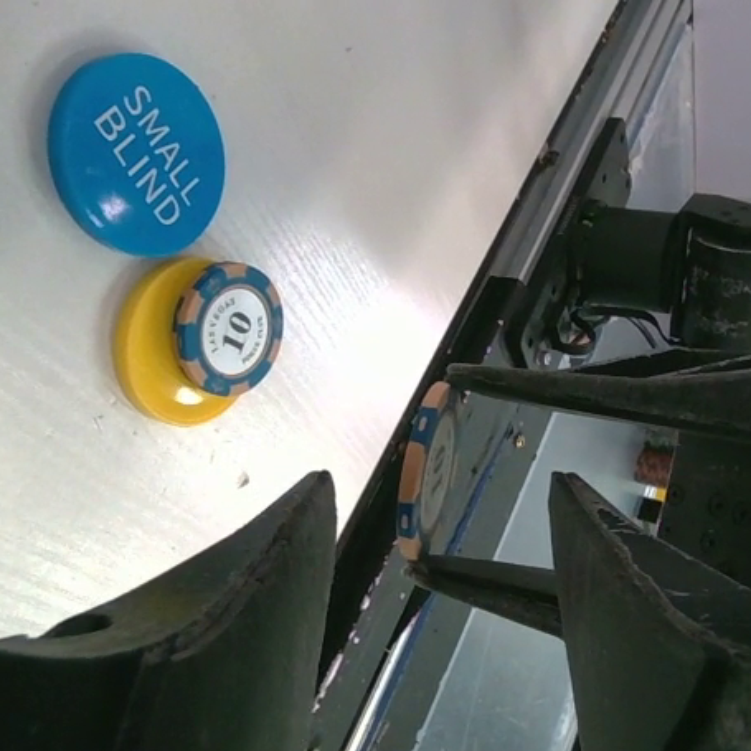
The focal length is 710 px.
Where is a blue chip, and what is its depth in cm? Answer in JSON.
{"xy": [137, 155], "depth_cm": 17.7}
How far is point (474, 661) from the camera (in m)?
0.461
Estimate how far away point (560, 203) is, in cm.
43.0
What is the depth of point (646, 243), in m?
0.420
